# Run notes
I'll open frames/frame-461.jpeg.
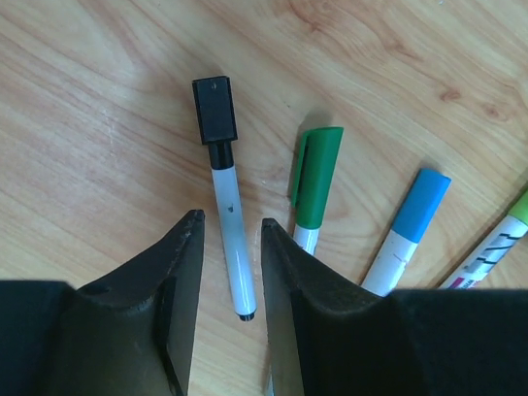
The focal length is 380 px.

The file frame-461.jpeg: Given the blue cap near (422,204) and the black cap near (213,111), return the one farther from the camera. the blue cap
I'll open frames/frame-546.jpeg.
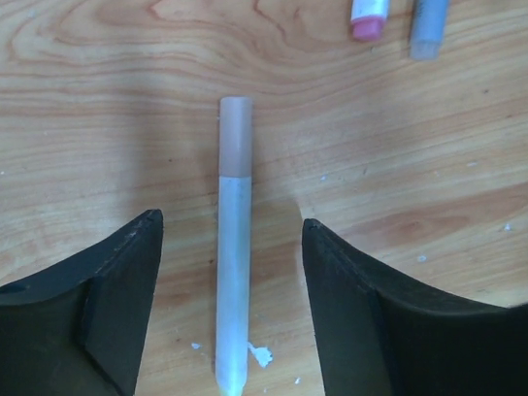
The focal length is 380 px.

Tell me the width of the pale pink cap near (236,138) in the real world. 12 millimetres
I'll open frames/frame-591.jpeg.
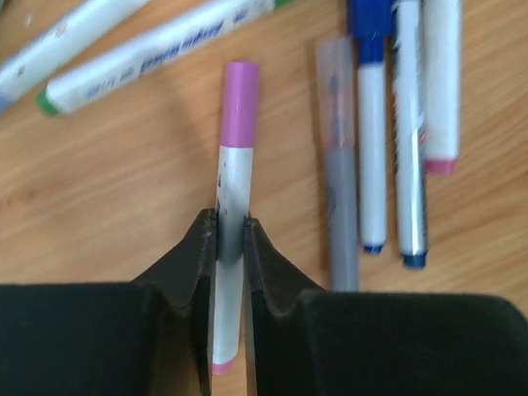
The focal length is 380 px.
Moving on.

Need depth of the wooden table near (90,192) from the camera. 152 millimetres
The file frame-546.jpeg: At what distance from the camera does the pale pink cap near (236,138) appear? 143 millimetres
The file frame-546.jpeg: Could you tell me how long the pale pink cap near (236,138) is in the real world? 30 millimetres
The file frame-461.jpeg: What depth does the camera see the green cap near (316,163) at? 146 millimetres
